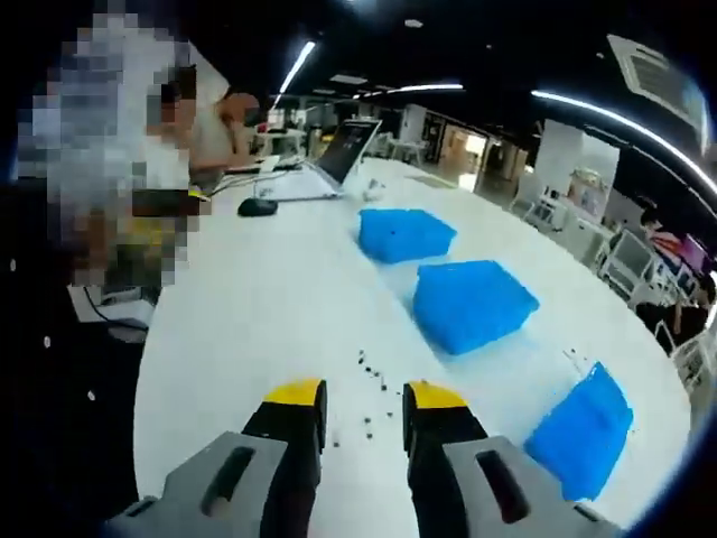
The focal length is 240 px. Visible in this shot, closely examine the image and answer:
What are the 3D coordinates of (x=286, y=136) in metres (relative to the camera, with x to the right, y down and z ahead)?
(-1.695, -2.919, 4.336)

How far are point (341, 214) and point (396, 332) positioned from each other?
0.37 metres

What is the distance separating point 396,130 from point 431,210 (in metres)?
4.59

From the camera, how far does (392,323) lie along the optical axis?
28.8 centimetres

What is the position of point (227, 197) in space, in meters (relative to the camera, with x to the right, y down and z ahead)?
(-0.399, -0.214, 0.586)

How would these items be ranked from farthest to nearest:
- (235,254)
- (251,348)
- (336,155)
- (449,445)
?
(336,155) > (235,254) > (251,348) > (449,445)

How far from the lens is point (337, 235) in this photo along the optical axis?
466mm

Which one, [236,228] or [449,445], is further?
[236,228]

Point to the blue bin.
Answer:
(469, 303)

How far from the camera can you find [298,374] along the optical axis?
21.1 cm

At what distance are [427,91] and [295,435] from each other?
5.24 meters

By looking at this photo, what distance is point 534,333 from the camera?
0.969 feet

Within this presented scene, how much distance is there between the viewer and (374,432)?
0.566 feet

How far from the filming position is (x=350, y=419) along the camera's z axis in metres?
0.18

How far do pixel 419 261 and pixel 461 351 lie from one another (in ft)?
0.68

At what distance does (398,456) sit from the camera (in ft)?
0.51

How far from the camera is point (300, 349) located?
23.8cm

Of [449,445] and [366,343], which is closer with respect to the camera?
[449,445]
